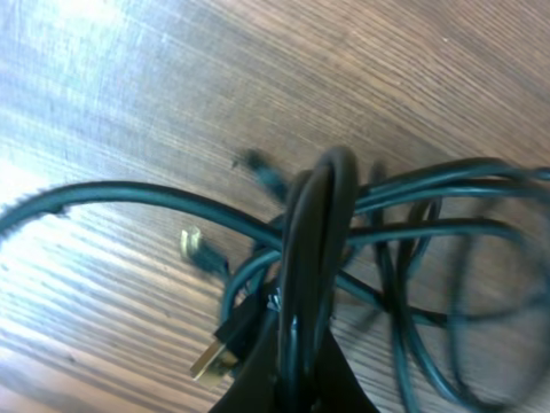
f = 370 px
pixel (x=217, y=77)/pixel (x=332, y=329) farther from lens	Pixel (x=332, y=329)
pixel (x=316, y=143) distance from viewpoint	8.0 inches
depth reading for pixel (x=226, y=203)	8.3 inches
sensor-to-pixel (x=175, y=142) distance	7.9 inches
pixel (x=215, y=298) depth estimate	9.0 inches
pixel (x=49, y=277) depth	8.6 inches
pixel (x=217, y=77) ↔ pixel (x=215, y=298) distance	5.0 inches
